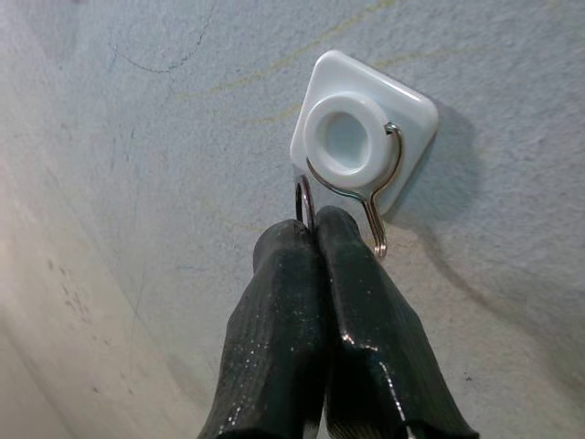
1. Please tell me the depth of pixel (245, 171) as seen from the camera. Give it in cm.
approximately 16.3 centimetres
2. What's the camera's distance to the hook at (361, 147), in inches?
approximately 4.6 inches
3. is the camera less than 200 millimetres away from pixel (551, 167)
yes
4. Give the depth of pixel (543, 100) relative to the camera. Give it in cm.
approximately 9.0 centimetres
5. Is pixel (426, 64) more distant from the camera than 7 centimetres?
yes
